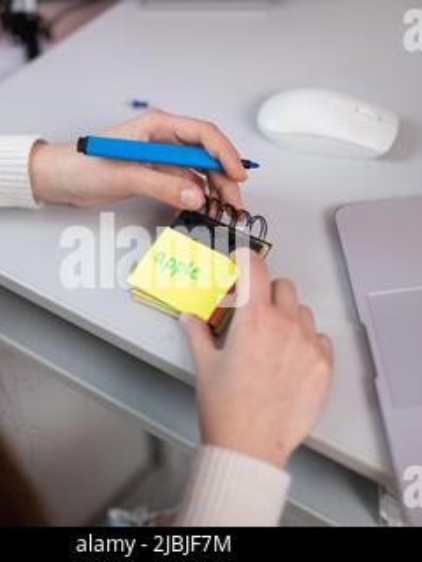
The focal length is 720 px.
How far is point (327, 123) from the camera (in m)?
0.666
